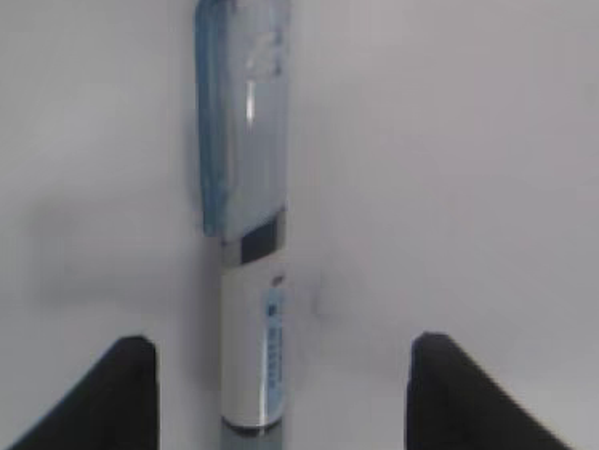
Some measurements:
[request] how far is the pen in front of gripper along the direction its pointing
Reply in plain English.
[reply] 0.024 meters forward.
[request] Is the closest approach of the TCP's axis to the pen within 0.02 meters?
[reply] no
